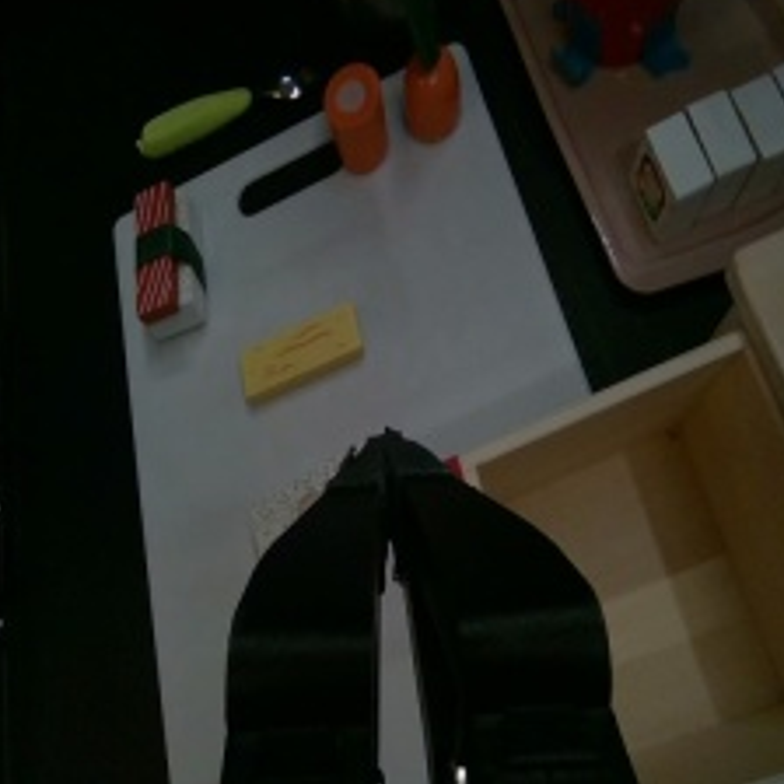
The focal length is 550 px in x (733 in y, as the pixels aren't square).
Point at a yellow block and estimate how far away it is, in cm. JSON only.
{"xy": [306, 355], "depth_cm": 33.5}
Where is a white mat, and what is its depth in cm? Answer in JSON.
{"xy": [295, 264], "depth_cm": 37.0}
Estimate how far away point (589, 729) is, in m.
0.071
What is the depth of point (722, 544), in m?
0.257
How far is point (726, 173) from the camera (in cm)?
28.1
